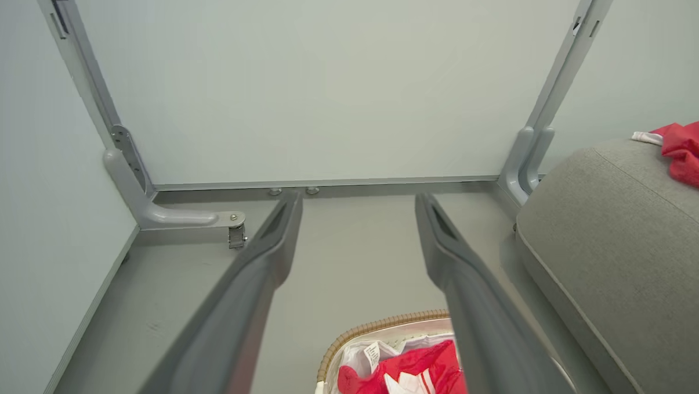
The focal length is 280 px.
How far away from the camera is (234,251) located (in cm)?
66.3

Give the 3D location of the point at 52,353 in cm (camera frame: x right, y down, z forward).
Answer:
(-41.5, 21.7, 35.5)

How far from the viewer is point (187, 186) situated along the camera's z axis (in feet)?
2.341

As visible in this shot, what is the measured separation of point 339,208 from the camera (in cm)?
80.6

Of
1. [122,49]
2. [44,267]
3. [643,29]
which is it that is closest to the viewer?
[44,267]

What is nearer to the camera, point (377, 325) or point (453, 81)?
point (377, 325)

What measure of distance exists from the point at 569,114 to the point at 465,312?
90.4 centimetres

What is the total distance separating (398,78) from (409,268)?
43.3 centimetres

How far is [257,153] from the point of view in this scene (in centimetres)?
68.6

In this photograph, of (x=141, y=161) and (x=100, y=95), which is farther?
(x=141, y=161)

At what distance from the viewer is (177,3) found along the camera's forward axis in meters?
0.486

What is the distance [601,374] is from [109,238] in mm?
897

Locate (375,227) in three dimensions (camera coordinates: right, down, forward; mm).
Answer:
(71, 83, 758)

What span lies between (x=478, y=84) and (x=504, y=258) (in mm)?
429

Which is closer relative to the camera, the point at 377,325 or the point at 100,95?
the point at 377,325

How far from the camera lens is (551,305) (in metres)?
0.587

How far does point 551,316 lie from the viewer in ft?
1.871

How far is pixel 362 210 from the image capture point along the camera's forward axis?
2.652 ft

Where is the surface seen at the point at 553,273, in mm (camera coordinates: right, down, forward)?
(386, 144, 513)

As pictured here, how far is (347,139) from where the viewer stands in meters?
0.699

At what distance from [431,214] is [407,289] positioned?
0.559 meters

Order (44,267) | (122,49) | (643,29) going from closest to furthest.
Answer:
(44,267) < (122,49) < (643,29)

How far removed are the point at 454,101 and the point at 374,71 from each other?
0.215 meters
